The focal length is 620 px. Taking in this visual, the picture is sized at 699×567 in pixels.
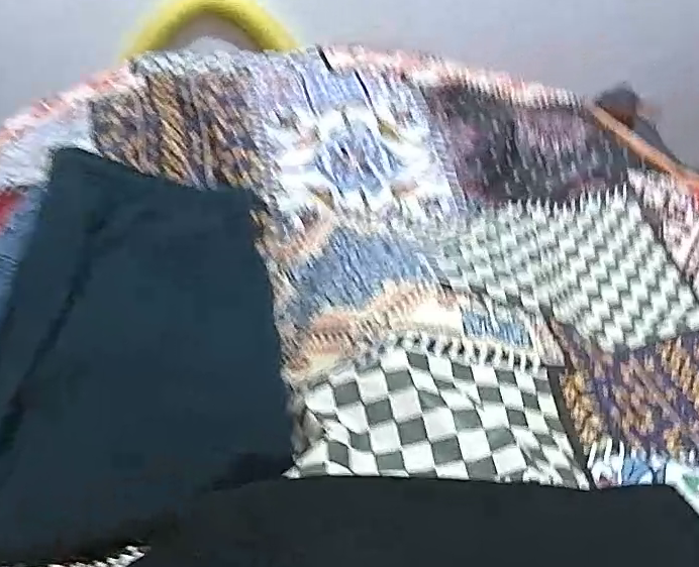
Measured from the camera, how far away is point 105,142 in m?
0.59

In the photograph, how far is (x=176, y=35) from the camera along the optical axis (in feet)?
4.29

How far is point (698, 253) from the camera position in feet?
1.75

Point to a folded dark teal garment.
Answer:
[116, 379]

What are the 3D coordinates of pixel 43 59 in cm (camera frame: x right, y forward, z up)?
(-68.8, 126.4, 55.9)

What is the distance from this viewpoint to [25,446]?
0.32 m

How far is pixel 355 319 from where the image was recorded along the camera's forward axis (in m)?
0.39

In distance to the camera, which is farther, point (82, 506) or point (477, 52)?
point (477, 52)

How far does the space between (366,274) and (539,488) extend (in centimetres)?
21.0

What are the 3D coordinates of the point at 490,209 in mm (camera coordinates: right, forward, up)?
(138, 609, 77)

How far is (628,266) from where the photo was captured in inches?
20.79

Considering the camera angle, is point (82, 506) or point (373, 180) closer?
point (82, 506)

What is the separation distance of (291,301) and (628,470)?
0.887 ft

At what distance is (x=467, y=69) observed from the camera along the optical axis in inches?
32.28

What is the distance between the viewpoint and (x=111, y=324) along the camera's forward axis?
40.2 centimetres

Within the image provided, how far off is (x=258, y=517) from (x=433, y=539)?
7.5 cm

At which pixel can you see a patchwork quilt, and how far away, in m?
(540, 278), 0.478 m

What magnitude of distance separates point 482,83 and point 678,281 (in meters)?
0.38
